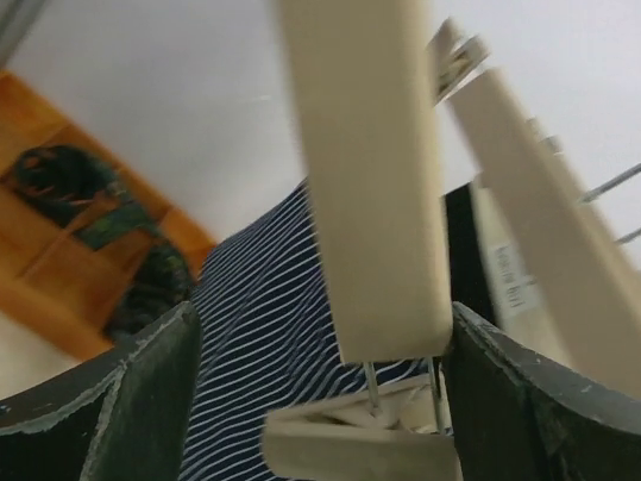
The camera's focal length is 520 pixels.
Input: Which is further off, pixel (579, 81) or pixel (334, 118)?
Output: Pixel (579, 81)
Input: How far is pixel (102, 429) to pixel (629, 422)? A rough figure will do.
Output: 8 cm
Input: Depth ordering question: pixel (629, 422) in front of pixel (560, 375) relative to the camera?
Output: Yes
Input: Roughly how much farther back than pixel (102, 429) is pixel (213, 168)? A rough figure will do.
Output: 61 cm
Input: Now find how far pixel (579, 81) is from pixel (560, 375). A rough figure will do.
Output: 59 cm
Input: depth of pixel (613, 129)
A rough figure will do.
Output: 62 cm
